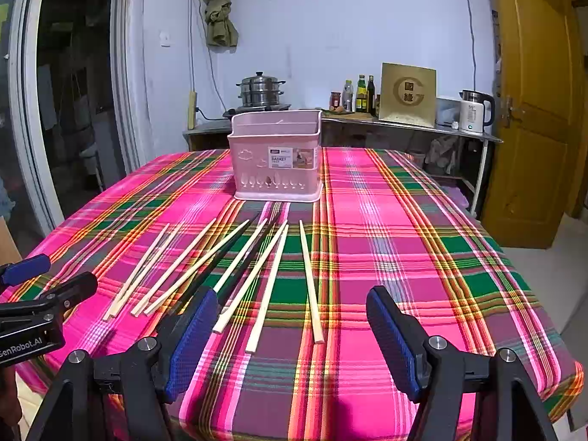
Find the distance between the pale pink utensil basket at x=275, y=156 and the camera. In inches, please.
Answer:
15.6 inches
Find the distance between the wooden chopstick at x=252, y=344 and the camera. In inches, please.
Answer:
7.5 inches
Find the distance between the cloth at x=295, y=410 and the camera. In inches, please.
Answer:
5.6 inches
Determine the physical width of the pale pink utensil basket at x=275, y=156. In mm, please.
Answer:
145 millimeters
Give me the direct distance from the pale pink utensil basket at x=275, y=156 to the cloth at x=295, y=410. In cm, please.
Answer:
34.3 centimeters
